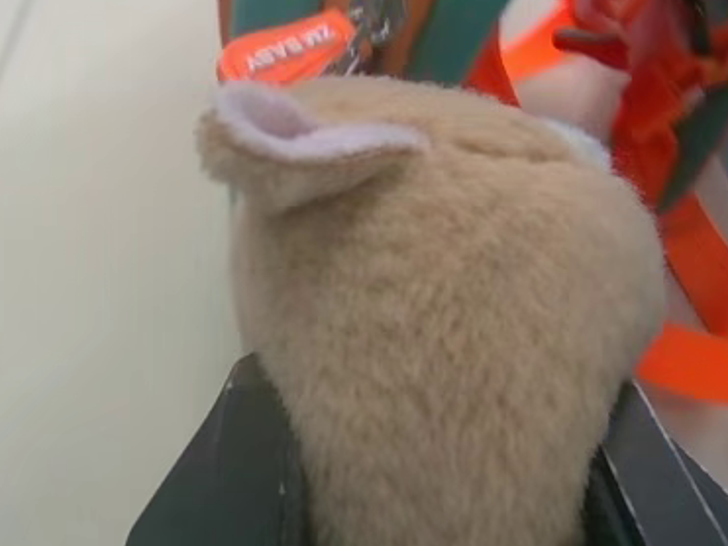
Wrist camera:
Depth-wise, of point <466, 468> and point <393, 85>, the nearer is point <466, 468>.
A straight line from point <265, 228> to point <236, 144> would be 1.4 centimetres long.
As far as I can tell, point <265, 228> is 7.9 centimetres from the camera.
In camera coordinates, point <283, 191> has a depth of 7.1 centimetres.
The estimated distance from point <536, 472> to point <283, 191> is 3.3 centimetres.
The distance between the lens and point <236, 144> is 6.7 centimetres.
Point <416, 325> has a depth from the camera of 6.7 centimetres.
